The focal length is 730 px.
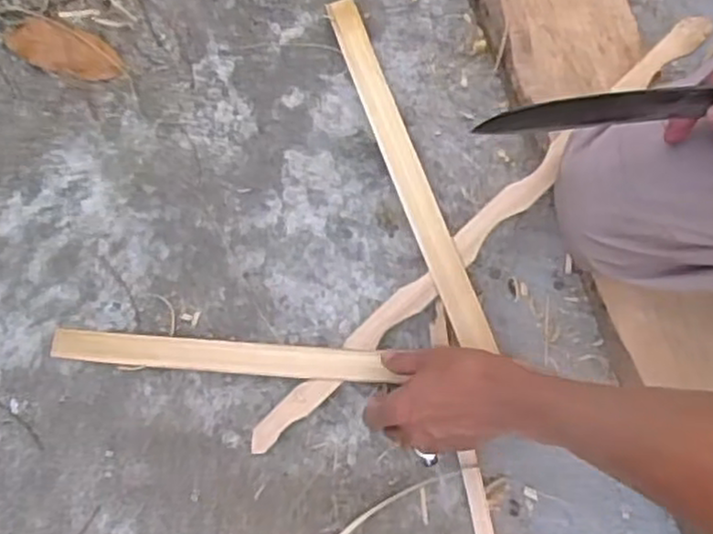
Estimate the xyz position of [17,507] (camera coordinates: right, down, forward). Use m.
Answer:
(-0.300, 0.213, 0.668)

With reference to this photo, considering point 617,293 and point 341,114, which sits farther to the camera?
point 341,114

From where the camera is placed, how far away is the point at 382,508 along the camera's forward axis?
2.113 ft

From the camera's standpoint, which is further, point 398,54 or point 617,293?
point 398,54

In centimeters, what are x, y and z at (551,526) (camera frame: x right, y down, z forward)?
(16.9, 22.4, 63.0)

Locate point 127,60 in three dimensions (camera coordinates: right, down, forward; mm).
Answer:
(-229, -207, 729)

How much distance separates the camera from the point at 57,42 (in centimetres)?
72.8

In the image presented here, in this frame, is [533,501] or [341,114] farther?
[341,114]

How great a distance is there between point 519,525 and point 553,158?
31.9cm

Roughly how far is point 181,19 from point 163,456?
0.424 m

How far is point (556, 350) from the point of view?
2.115 ft

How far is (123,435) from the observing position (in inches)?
26.47

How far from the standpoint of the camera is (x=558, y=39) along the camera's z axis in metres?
0.631

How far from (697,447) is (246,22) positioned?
0.573m

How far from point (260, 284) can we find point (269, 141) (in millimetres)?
140

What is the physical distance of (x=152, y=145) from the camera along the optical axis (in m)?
0.713

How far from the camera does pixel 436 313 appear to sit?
0.641 m

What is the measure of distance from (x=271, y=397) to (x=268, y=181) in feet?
0.667

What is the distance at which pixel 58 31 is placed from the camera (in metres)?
0.728

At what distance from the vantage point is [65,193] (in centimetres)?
70.7

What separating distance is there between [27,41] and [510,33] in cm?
47.4
